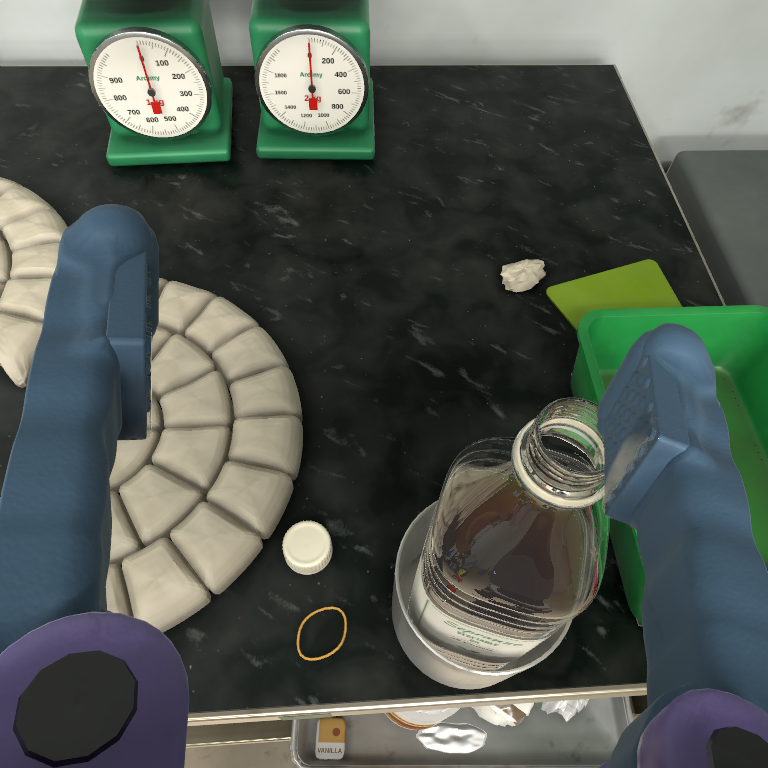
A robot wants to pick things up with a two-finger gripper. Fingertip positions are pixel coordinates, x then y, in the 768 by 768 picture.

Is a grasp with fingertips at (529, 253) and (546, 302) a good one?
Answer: Yes

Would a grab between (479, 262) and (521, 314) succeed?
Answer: No

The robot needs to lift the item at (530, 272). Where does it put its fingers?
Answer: [[500, 254], [542, 305]]

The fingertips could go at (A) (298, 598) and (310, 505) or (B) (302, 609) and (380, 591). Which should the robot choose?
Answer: A

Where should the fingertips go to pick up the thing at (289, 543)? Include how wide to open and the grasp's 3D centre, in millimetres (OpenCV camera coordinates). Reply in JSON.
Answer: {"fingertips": [[270, 561], [345, 540]], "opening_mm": 58, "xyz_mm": [-57, 125, 460]}

